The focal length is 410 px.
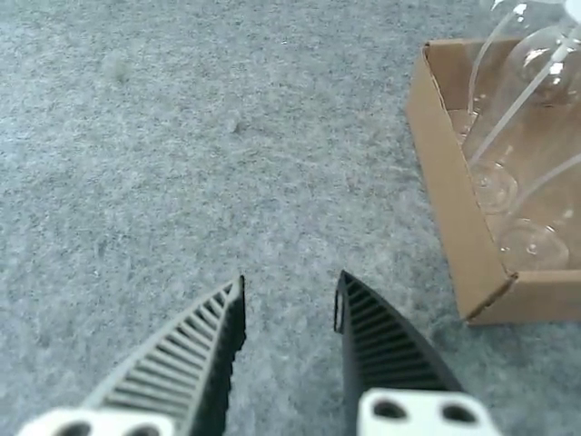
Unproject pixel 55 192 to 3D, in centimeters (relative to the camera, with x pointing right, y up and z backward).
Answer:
(-14.3, 1.7, -25.2)

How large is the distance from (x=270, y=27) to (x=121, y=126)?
14.8 cm

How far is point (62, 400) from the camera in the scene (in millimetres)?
188

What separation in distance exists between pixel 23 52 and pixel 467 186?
348 millimetres

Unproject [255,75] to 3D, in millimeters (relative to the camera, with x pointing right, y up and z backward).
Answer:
(-26, 108, -307)

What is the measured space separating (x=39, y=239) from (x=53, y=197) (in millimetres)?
29

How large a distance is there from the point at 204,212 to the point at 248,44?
6.36 inches

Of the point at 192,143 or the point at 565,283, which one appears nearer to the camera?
the point at 565,283

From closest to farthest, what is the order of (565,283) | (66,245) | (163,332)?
(163,332), (565,283), (66,245)

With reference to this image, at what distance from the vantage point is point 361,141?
0.270m

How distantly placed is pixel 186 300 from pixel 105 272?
0.049 meters

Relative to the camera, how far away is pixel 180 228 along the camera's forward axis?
0.776ft

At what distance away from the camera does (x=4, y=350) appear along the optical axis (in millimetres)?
201

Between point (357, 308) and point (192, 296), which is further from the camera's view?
point (192, 296)

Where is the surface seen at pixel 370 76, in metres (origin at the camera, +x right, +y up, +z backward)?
(0.060, 0.106, -0.304)

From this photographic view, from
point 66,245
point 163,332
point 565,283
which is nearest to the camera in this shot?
point 163,332

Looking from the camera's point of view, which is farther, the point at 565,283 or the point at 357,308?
the point at 565,283

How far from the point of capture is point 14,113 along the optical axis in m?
0.290

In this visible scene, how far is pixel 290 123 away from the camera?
11.00 inches

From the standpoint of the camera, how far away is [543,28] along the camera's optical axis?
0.168 m

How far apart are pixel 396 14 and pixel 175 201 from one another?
0.246 m

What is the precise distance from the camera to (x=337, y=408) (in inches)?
7.24

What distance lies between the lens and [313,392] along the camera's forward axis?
187 mm
